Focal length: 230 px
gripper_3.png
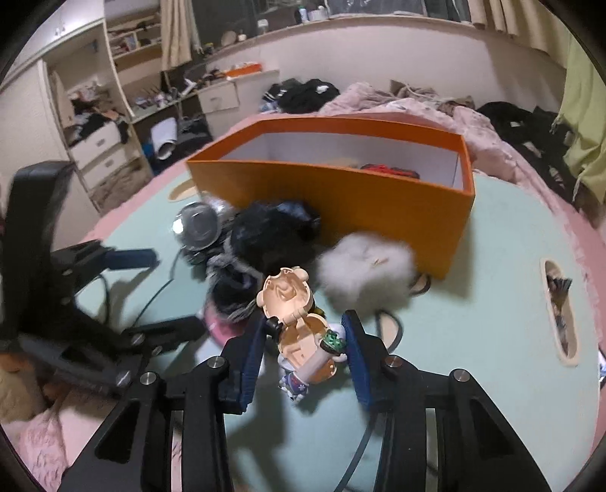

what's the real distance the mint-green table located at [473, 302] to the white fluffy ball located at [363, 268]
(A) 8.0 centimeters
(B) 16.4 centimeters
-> A
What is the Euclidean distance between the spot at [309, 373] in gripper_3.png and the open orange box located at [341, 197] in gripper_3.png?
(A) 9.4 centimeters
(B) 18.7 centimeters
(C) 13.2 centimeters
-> A
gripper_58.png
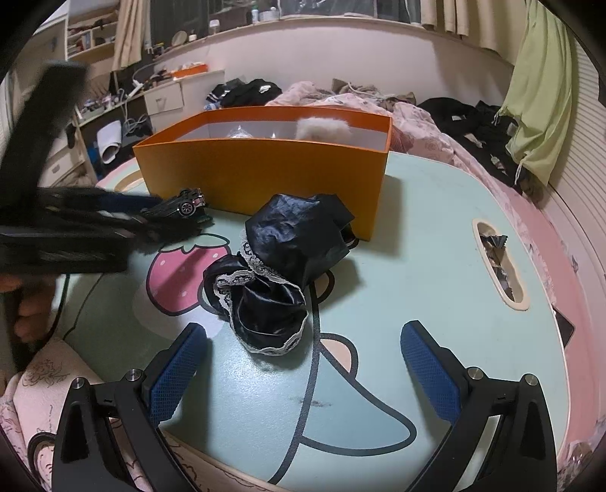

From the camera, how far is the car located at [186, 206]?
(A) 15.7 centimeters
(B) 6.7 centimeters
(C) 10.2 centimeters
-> A
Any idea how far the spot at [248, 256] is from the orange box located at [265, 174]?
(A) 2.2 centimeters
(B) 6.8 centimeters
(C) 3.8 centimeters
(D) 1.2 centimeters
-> B
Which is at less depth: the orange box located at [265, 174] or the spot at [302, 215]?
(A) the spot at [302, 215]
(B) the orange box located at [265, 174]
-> A
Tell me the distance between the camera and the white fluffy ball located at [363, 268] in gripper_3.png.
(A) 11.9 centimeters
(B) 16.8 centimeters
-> A
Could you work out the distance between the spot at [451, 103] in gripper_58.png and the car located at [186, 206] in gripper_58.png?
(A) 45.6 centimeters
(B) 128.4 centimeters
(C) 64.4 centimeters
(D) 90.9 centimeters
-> B
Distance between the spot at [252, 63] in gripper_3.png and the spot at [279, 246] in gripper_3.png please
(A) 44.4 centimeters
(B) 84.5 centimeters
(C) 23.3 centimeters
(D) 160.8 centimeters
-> D
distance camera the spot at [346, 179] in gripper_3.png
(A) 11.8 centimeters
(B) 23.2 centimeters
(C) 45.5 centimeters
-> A
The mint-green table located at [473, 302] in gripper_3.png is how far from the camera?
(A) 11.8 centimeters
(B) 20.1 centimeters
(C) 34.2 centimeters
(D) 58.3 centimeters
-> A
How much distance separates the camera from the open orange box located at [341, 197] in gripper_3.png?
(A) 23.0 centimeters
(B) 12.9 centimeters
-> B
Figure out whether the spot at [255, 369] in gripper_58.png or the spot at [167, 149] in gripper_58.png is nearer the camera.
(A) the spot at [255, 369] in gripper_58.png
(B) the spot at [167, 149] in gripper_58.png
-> A
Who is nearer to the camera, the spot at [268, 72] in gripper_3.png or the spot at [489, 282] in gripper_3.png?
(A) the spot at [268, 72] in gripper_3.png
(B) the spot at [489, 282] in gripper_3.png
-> B
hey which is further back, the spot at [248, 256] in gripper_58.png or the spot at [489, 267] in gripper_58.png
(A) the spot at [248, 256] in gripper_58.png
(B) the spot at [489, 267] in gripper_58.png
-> B
